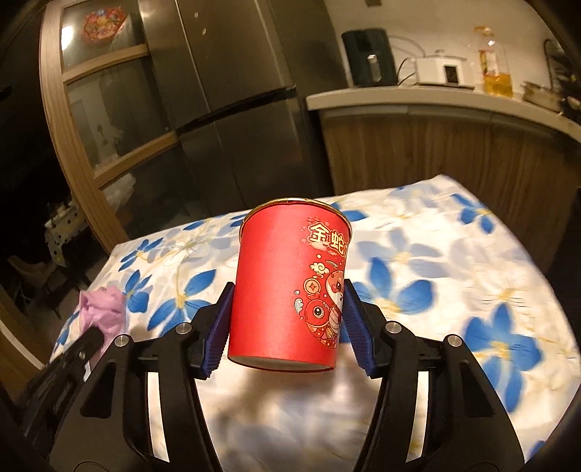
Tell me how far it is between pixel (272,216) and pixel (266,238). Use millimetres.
~13 millimeters
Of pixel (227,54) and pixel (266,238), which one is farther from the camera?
pixel (227,54)
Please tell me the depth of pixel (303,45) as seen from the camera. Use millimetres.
~615 millimeters
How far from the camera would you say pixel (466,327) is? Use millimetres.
~121 millimeters
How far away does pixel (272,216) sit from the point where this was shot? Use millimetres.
~113 millimeters
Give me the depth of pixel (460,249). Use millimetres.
~203 millimeters
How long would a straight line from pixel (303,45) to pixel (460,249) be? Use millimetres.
~843 millimeters
